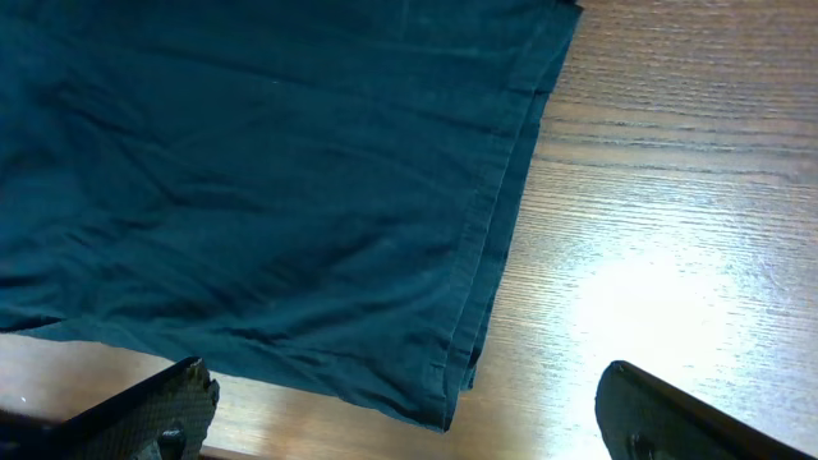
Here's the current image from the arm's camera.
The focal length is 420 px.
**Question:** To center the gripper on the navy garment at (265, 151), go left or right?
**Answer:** Left.

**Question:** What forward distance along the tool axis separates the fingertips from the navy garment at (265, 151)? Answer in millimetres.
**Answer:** 156 millimetres.

